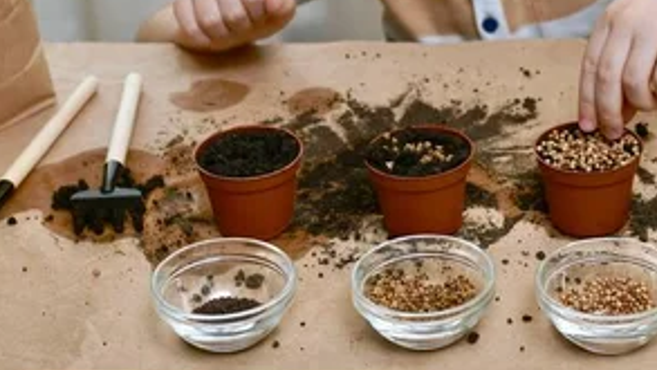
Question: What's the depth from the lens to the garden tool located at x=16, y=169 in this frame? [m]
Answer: Looks like 1.387 metres.

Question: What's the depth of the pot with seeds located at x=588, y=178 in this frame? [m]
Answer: Looks like 1.271 metres.

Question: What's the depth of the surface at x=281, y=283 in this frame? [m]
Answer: Looks like 1.263 metres.

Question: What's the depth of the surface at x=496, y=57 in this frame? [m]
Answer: Looks like 1.542 metres.

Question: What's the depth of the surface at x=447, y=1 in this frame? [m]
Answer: Looks like 1.668 metres.

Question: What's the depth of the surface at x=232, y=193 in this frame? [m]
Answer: Looks like 1.297 metres.

